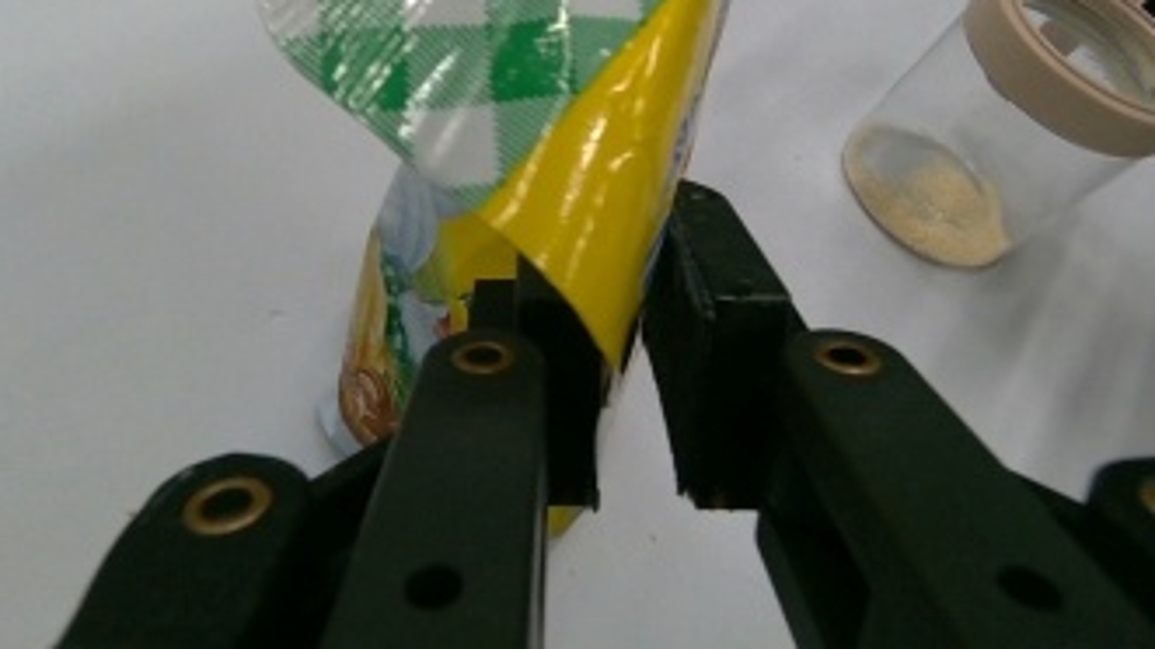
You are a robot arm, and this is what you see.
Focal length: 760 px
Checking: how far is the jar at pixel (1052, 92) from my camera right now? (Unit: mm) 238 mm
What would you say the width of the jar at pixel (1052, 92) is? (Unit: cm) 7.2 cm
